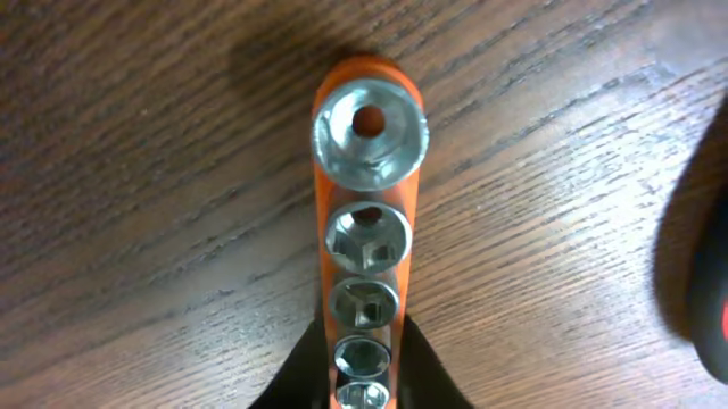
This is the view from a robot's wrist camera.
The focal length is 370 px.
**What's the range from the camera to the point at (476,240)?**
Its depth is about 0.083 metres.

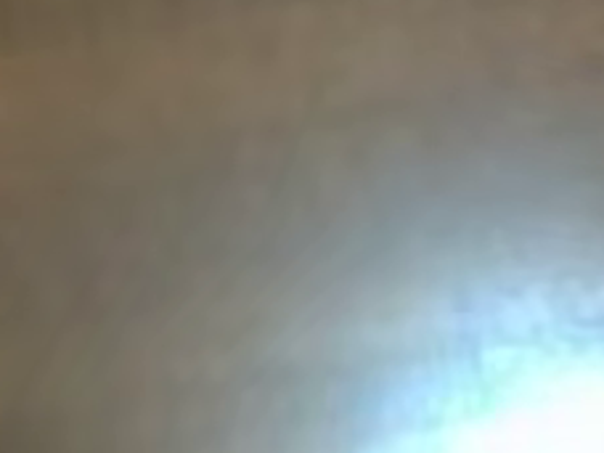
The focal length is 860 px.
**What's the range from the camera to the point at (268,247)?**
Its depth is about 0.305 metres.

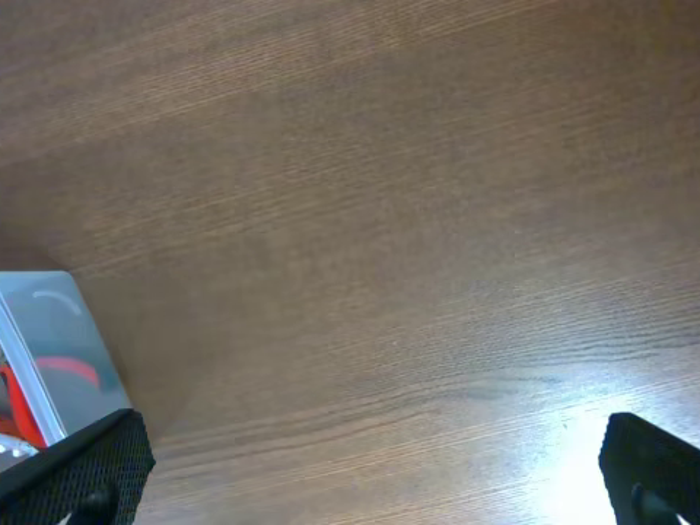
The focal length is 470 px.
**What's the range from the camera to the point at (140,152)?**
Its depth is about 0.366 metres.

